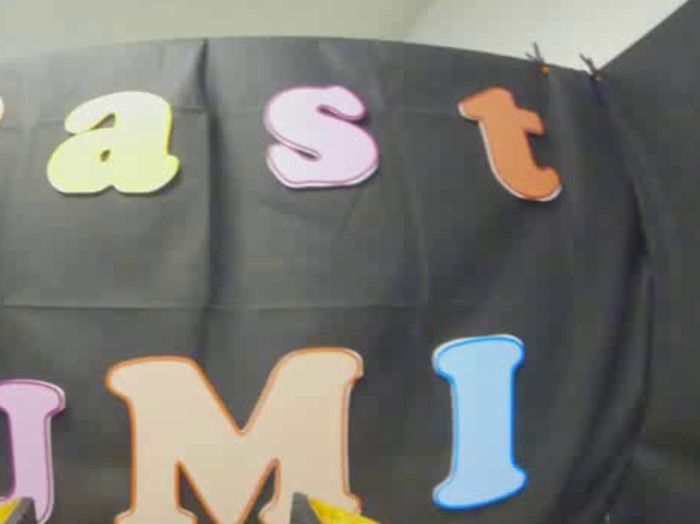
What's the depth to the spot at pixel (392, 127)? I'd estimate 971mm.
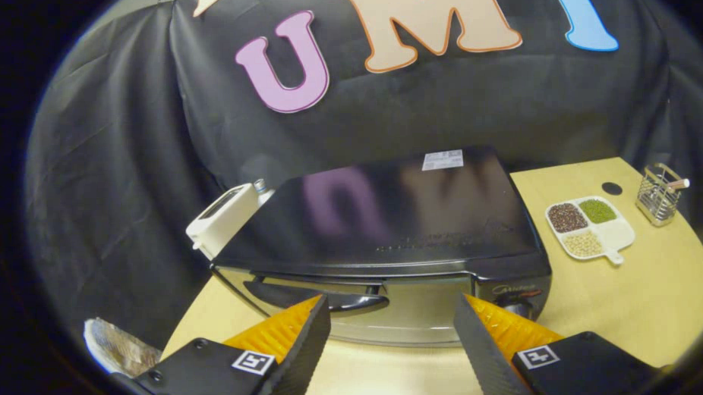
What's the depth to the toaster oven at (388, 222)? I'd estimate 221mm.
